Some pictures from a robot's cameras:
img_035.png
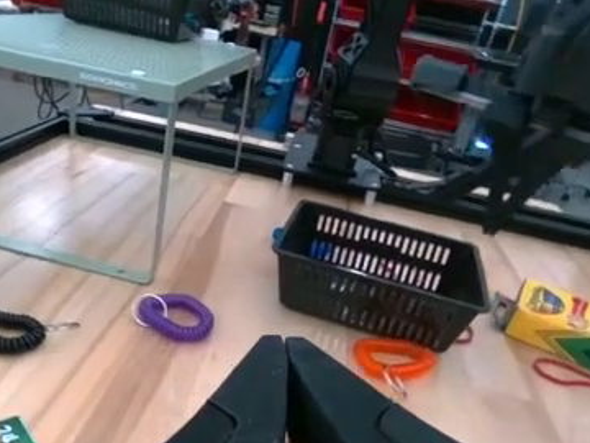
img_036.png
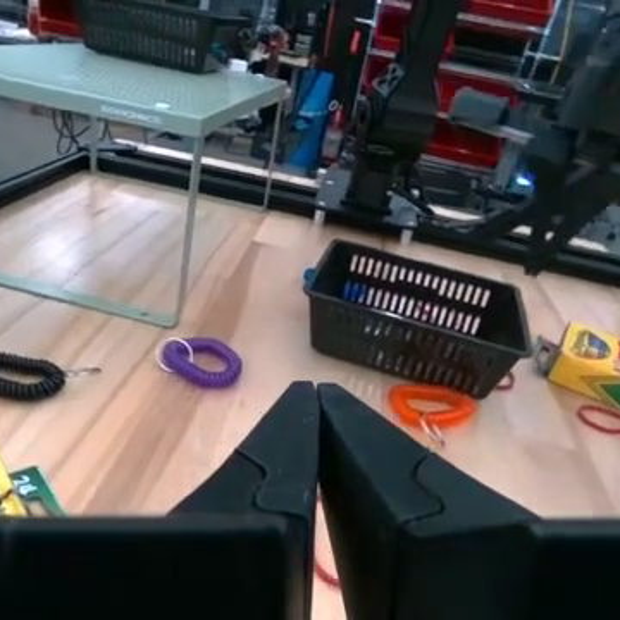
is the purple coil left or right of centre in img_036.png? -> left
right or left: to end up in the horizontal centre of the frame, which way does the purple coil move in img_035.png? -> right
